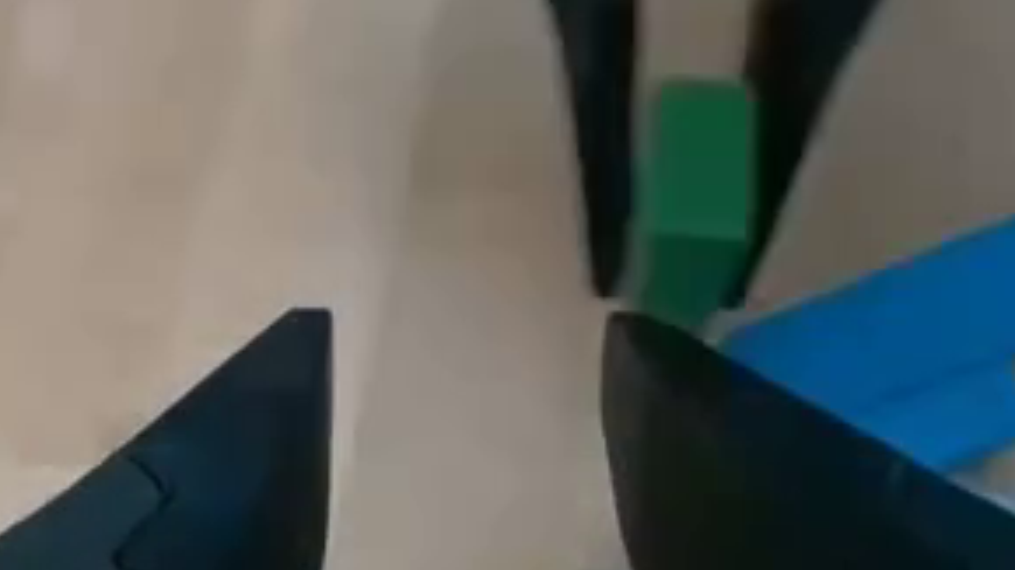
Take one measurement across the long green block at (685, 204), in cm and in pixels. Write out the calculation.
Real size ≈ 1.7 cm
Opposite edges: (638, 204), (754, 204)
Size in the image = 754 - 638 = 116 px
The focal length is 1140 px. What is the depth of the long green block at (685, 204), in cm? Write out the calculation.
Depth = focal length * real size / size in the image = 1140 * 1.7 / 116 = 16.7 cm
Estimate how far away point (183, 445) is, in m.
0.076
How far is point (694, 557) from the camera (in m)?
0.084
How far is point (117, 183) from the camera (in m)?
0.277
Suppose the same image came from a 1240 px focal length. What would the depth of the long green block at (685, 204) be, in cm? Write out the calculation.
Depth = focal length * real size / size in the image = 1240 * 1.7 / 116 = 18.2 cm
